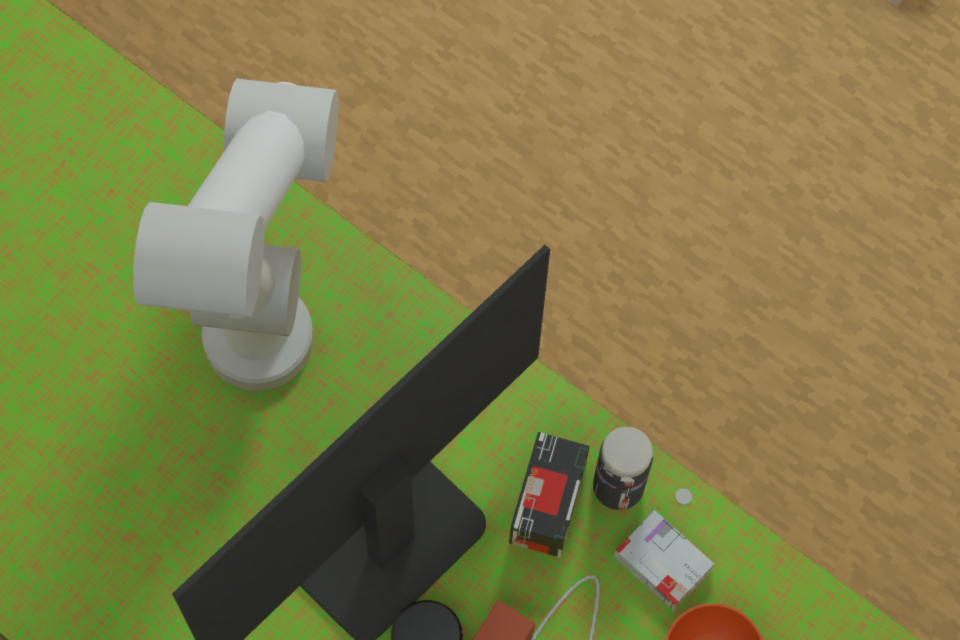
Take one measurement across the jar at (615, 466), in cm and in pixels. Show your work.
Actual size ≈ 6.1 cm
Opposite edges: (597, 462), (648, 474)
Size in the image = √((648 − 597)² + (474 − 462)²) = 52 px
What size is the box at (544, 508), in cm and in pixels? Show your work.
Actual size ≈ 13.6 cm
Opposite edges: (533, 549), (563, 439)
Size in the image = √((563 − 533)² + (549 − 439)²) = 114 px
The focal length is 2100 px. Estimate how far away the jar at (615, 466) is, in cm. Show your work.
Distance from the camera = focal length × actual size ÷ size in the image = 2100 × 6.1 ÷ 52 = 246.3 cm
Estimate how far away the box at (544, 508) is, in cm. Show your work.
Distance from the camera = focal length × actual size ÷ size in the image = 2100 × 13.6 ÷ 114 = 250.5 cm
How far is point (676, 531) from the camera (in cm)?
252.8
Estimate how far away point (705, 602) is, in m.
2.527
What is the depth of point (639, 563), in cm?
251.3
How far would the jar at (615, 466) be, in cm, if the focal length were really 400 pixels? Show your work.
Distance from the camera = focal length × actual size ÷ size in the image = 400 × 6.1 ÷ 52 = 46.9 cm
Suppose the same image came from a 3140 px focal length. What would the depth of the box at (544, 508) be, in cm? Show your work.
Distance from the camera = focal length × actual size ÷ size in the image = 3140 × 13.6 ÷ 114 = 374.6 cm
